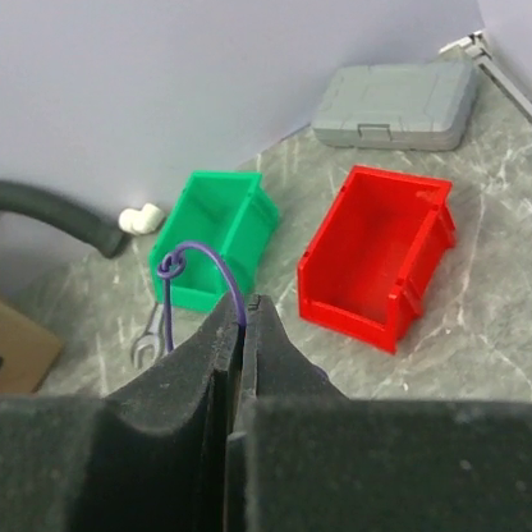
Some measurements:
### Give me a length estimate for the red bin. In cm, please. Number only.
18.2

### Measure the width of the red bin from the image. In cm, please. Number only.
12.8

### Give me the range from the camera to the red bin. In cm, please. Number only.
65.8

